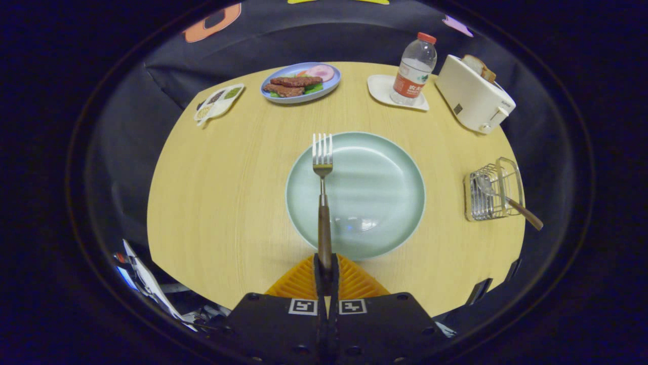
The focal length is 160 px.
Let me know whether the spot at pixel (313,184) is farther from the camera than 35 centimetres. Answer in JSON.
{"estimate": false}
